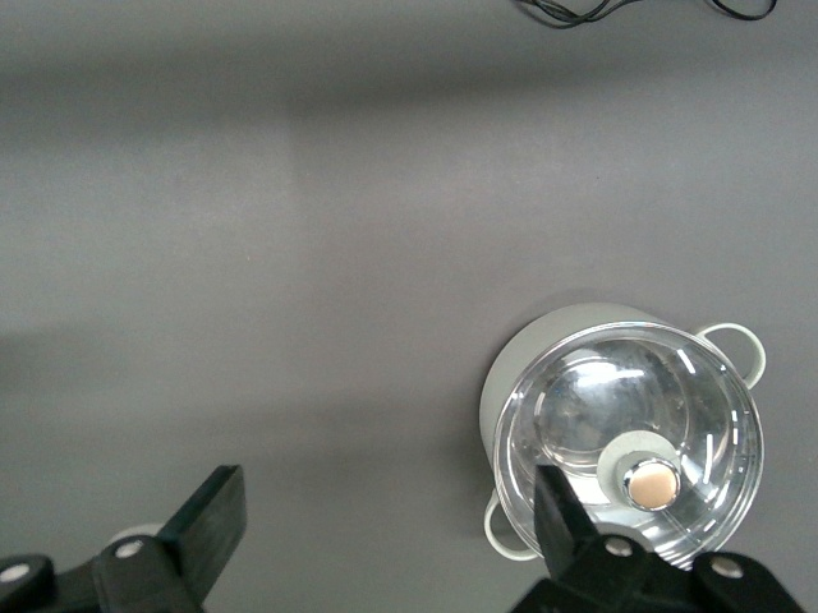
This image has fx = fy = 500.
How wide does the hand have to open to take the round knob at pixel [652, 482] in cm? Answer: 4.1 cm
